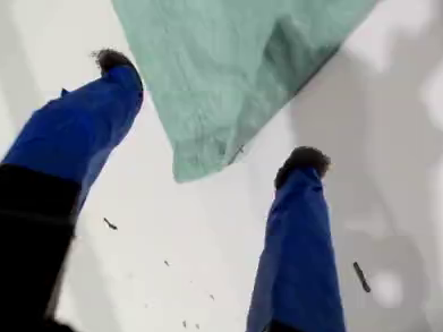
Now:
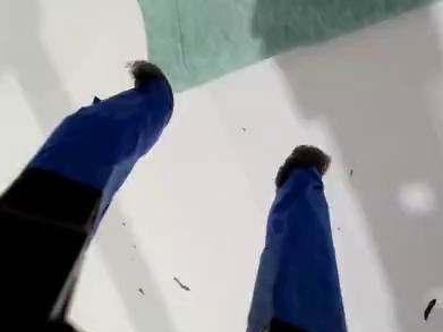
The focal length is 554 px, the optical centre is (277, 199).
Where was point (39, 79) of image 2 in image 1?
[6, 52]
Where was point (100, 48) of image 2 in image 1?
[62, 19]
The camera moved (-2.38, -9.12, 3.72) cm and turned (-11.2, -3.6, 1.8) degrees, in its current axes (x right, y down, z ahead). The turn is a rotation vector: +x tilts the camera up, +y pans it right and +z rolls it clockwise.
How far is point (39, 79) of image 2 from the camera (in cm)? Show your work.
Same point in image 1: (6, 52)
Lens distortion: small
Corrected for the turn = (6, 52) rotated by (11.2, 3.6, -1.8) degrees = (24, -57)
Parallax in y = -57 - 79 = -136 px
Pixels from centre = -57 - 199 = -256 px
Depth = (focal length × move down - pixels from centre × move ahead) / parallax = (554 × (-9.12) - (-256) × 3.72) / (-136) = (-5052.48 - (-952.32)) / (-136) = -4100.16 / (-136) = 30.1 cm
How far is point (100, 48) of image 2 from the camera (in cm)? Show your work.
Same point in image 1: (62, 19)
Lens distortion: small
Corrected for the turn = (62, 19) rotated by (11.2, 3.6, -1.8) degrees = (77, -97)
Parallax in y = -97 - 48 = -145 px
Pixels from centre = -97 - 199 = -296 px
Depth = (focal length × move down - pixels from centre × move ahead) / parallax = (554 × (-9.12) - (-296) × 3.72) / (-145) = (-5052.48 - (-1101.12)) / (-145) = -3951.36 / (-145) = 27.3 cm
